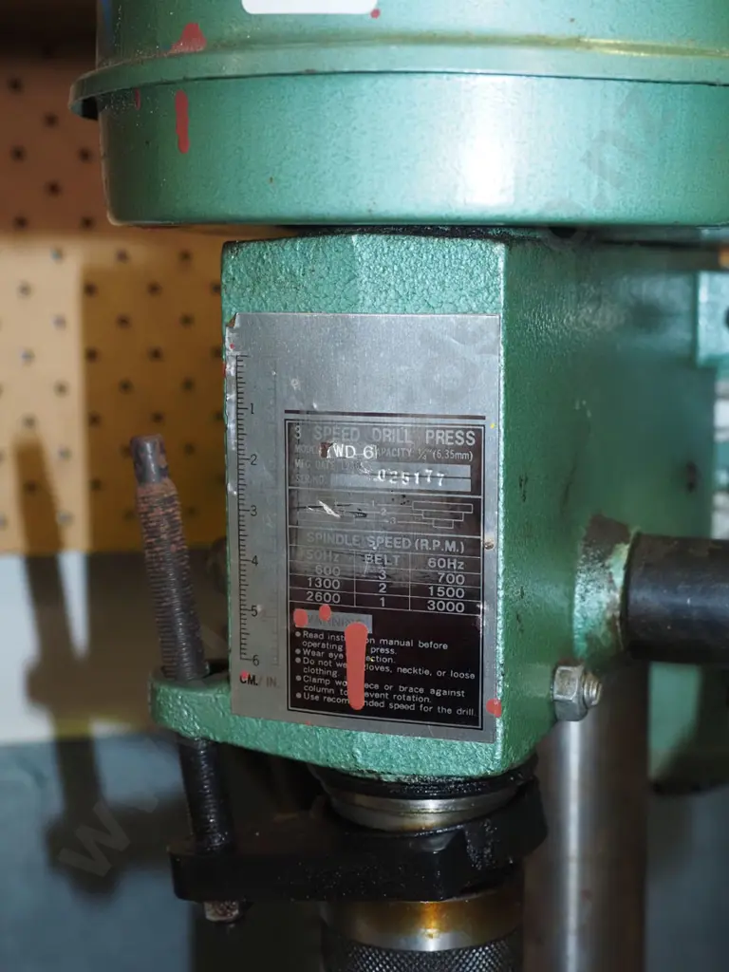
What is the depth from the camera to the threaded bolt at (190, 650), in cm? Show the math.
Opposite edges: (144, 437), (230, 921)
Actual size across the line of sight ≈ 10.1 cm
Size in pixels = √((230 − 144)² + (921 − 437)²) = 492 px
Focal length ≈ 1520 px
Depth = focal length × actual size / size in pixels = 1520 × 10.1 / 492 = 31.2 cm
